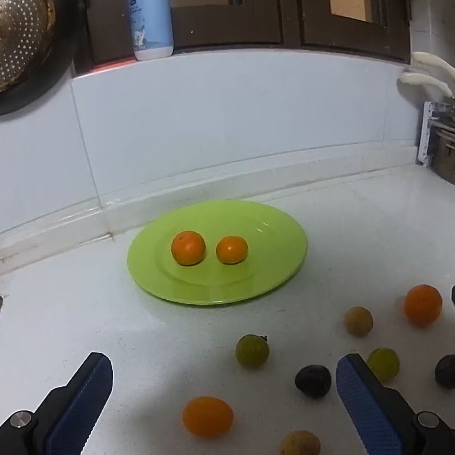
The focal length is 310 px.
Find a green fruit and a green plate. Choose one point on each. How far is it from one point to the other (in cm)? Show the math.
Green fruit: pixel (251, 349), depth ≈ 24.2 cm
Green plate: pixel (273, 234), depth ≈ 39.4 cm
Gap across the image ≈ 11.9 cm
Depth gap = 39.4 - 24.2 = 15.2 cm
Total distance = √(gap across the image² + depth gap²) = √(11.9² + 15.2²) = 19.3 cm
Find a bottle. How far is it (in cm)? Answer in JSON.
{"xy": [148, 46], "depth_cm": 33.9}
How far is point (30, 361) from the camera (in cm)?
26.9
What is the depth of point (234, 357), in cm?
26.3
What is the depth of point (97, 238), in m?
0.449
